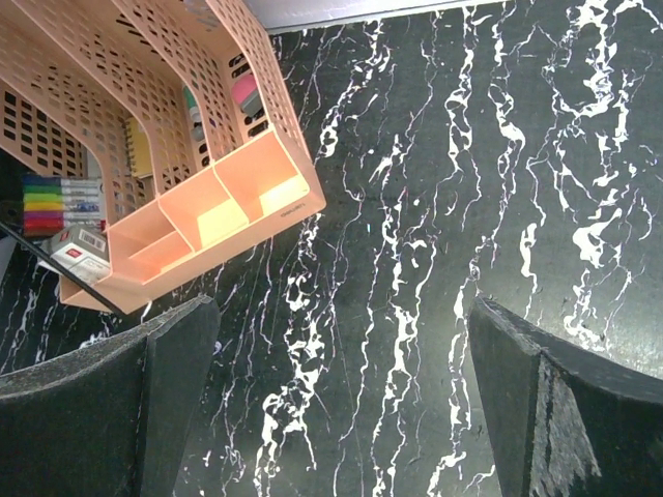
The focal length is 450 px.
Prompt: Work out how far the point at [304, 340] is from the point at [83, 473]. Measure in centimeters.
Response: 41.5 centimetres

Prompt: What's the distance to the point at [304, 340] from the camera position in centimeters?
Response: 49.2 centimetres

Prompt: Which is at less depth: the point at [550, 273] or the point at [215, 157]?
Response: The point at [550, 273]

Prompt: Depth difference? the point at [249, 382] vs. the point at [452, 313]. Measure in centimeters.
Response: 7.8 centimetres

